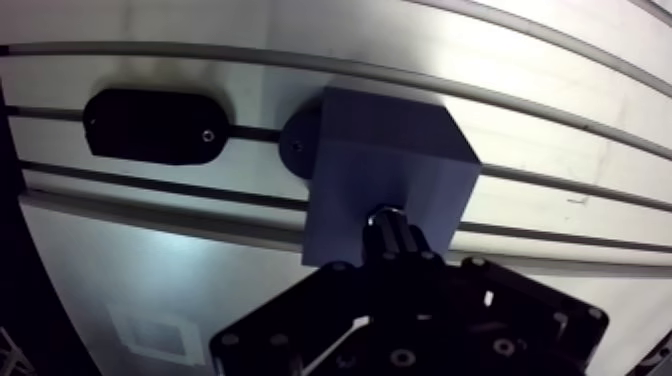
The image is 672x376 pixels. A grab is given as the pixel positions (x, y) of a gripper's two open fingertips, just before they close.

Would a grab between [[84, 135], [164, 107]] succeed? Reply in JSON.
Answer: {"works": false, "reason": "finger_hits_object"}

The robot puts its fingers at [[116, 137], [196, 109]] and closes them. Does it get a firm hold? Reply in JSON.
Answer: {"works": false, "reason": "too_narrow"}

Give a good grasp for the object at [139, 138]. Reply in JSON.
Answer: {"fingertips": [[150, 76], [157, 167]]}

